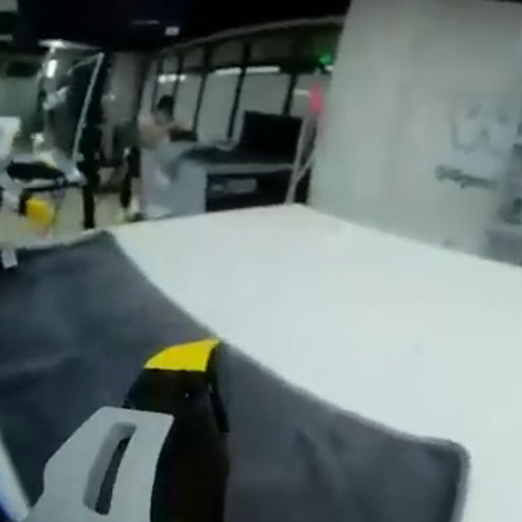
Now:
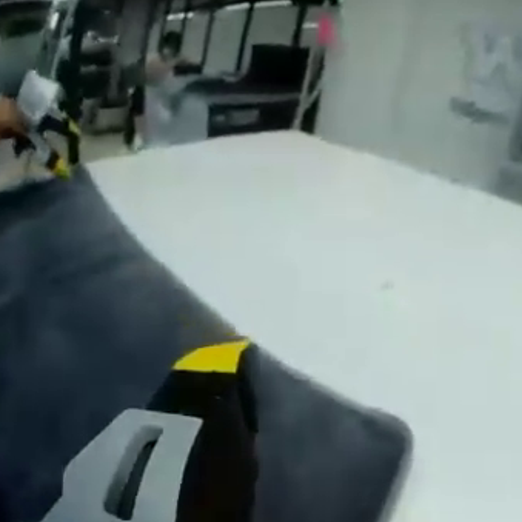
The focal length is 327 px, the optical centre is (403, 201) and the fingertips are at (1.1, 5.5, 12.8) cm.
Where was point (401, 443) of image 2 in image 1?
[458, 466]
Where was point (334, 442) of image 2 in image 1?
[399, 471]
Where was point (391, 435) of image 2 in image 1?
[449, 460]
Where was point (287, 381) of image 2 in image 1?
[349, 424]
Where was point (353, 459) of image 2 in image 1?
[417, 484]
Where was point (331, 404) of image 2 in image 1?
[391, 438]
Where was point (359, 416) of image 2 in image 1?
[418, 446]
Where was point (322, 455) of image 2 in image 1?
[391, 482]
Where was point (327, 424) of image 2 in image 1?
[393, 456]
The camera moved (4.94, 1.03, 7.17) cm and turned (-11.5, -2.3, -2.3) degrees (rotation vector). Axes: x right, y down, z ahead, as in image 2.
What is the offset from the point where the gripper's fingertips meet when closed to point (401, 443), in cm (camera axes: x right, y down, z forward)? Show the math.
Same point in image 1: (458, 466)
Lens distortion: too large to triangulate
Depth by eye: about 19.1 cm
Right of the camera: about -0.1 cm
Down from the camera: about 17.6 cm
Offset = (right, down, depth) - fingertips = (-0.1, 17.6, 19.1) - (1.1, 5.5, 12.8) = (-1.2, 12.1, 6.3) cm
If I closed now, would that point be between the fingertips? no
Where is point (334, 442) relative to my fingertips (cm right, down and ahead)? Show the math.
Same point in image 1: (399, 471)
Lens distortion: too large to triangulate
Depth by eye: about 18.1 cm
Right of the camera: about -4.9 cm
Down from the camera: about 17.0 cm
Offset = (right, down, depth) - fingertips = (-4.9, 17.0, 18.1) - (1.1, 5.5, 12.8) = (-6.0, 11.5, 5.3) cm
If I closed now, would that point be between the fingertips? no
